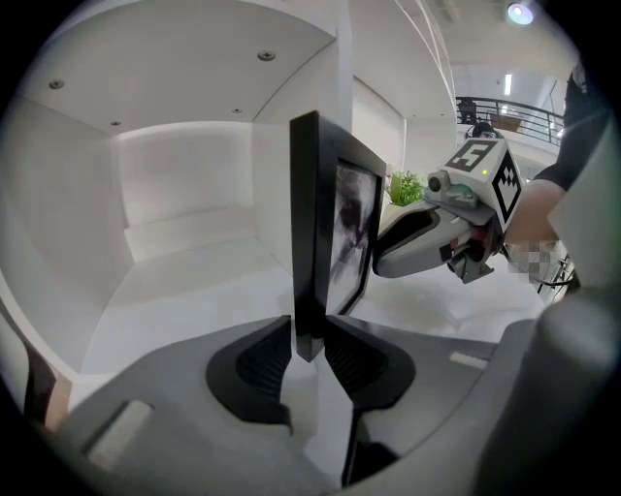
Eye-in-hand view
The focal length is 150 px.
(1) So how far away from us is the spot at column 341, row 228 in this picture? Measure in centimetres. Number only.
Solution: 10.2
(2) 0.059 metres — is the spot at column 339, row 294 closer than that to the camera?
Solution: nope
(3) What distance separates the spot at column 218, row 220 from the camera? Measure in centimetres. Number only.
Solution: 26.1
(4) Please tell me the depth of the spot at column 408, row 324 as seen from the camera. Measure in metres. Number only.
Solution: 0.137
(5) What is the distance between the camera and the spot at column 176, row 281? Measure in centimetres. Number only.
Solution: 16.3
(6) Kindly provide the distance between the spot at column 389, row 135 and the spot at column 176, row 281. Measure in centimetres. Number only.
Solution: 81.4
